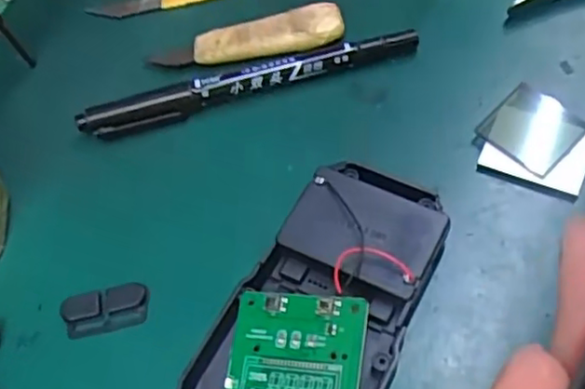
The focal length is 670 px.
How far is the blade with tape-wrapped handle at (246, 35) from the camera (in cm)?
27.9
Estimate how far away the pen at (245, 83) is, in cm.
26.8
